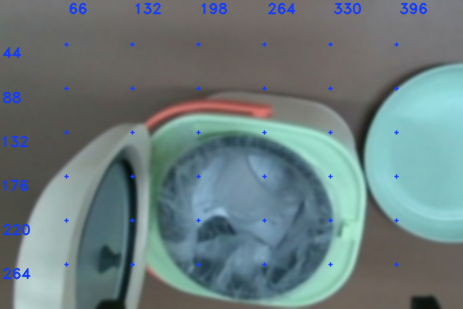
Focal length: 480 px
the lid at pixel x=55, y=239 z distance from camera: 23.3 centimetres
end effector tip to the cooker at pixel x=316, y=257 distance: 22.0 centimetres
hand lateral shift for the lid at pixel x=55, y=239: Left 11.2 centimetres
